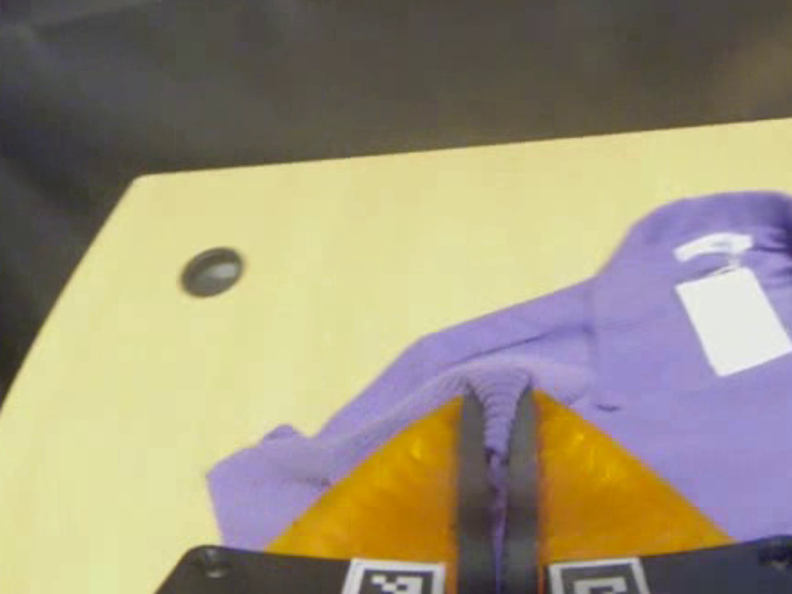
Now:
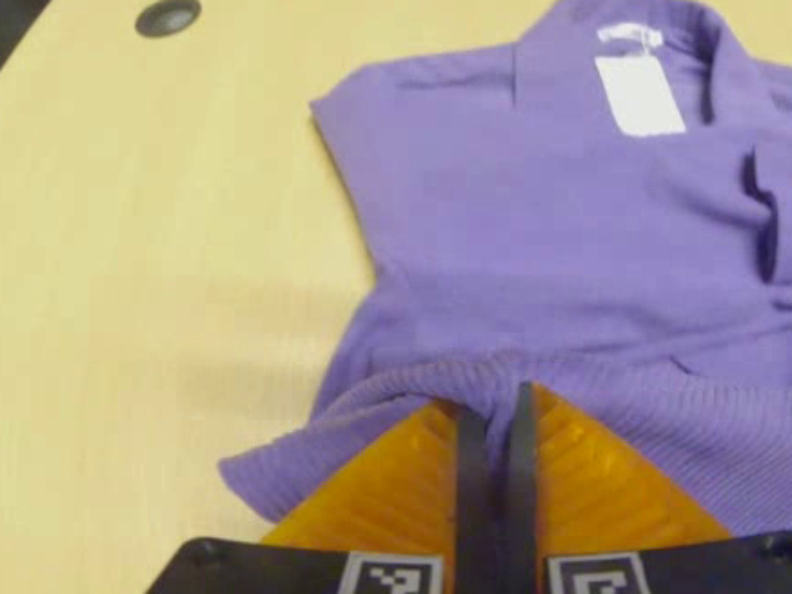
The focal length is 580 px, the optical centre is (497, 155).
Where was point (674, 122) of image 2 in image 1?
[778, 341]
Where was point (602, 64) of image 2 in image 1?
[686, 292]
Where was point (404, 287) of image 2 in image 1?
out of view
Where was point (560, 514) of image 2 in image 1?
on the gripper
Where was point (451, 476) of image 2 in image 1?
on the gripper
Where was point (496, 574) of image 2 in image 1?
on the gripper
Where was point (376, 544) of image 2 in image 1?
on the gripper
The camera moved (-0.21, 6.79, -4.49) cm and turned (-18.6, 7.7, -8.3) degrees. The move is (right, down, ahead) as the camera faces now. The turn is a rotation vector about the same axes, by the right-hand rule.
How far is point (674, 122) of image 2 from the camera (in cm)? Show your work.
In image 1: (778, 341)
Lens distortion: too large to triangulate
Depth ≈ 39.4 cm
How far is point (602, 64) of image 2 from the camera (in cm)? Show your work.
In image 1: (686, 292)
Lens distortion: too large to triangulate
Depth ≈ 42.5 cm
